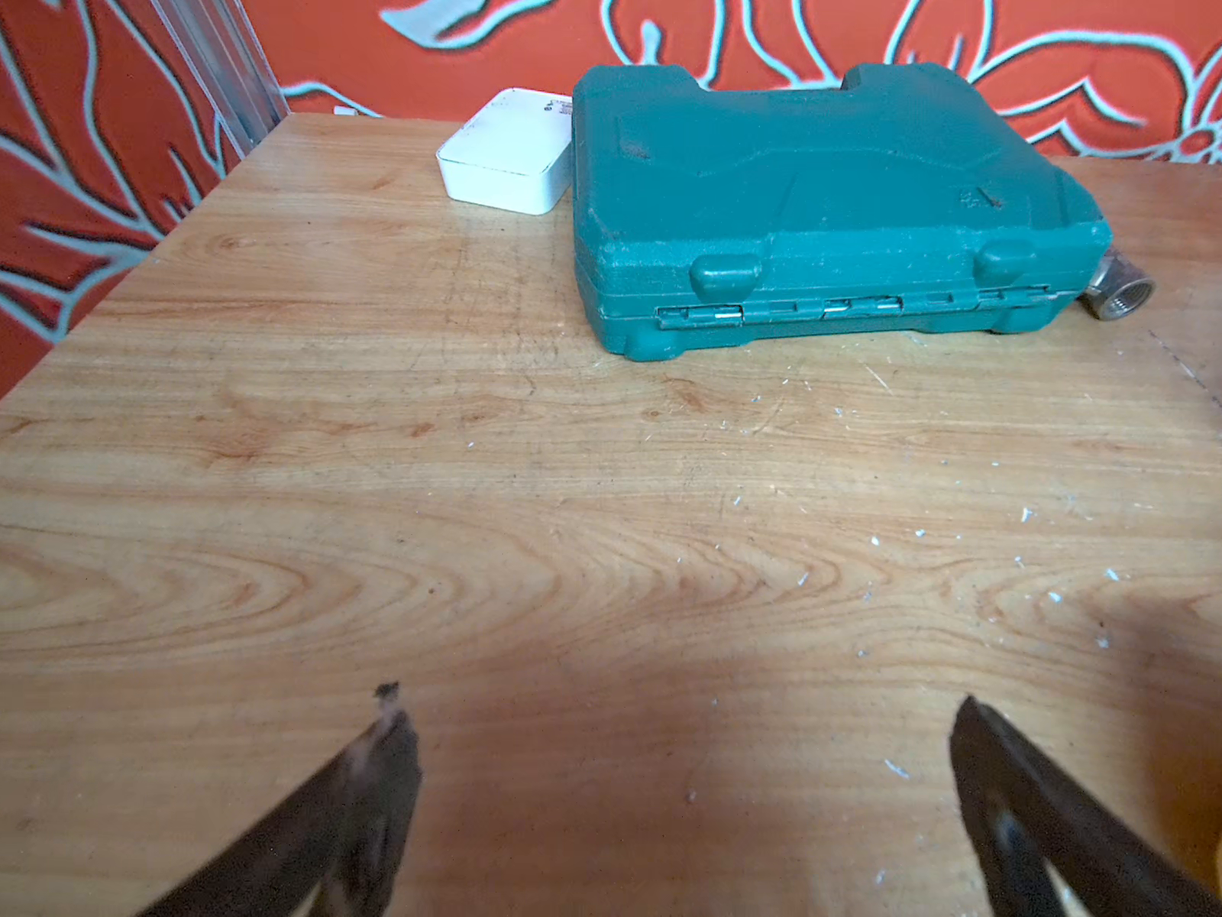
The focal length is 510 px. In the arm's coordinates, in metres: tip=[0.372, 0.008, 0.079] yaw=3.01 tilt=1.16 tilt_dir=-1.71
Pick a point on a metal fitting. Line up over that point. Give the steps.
Metal fitting: pixel (1116, 290)
Going straight down, the gripper lands at: (662, 789)
Error right in the picture ≈ 0.228 m
Error up in the picture ≈ 0.199 m
Picture right, in the arm's axes = (cos(yaw), sin(yaw)) = (cos(3.01), sin(3.01)) = (-0.991, 0.131)
Picture up, in the arm's axes = (-sin(yaw), cos(yaw)) = (-0.131, -0.991)
Move = error right × picture right + error up × picture up = 0.228 × (-0.991, 0.131) + 0.199 × (-0.131, -0.991) = (-0.252, -0.167) m
Target = tip + move = (0.372, 0.008) + (-0.252, -0.167) = (0.120, -0.159) m
Length of the move = √((-0.252)² + (-0.167)²) = 0.302 m
Lined up to begin with (within 0.02 m)? 0.302 ≥ 0.02, so no
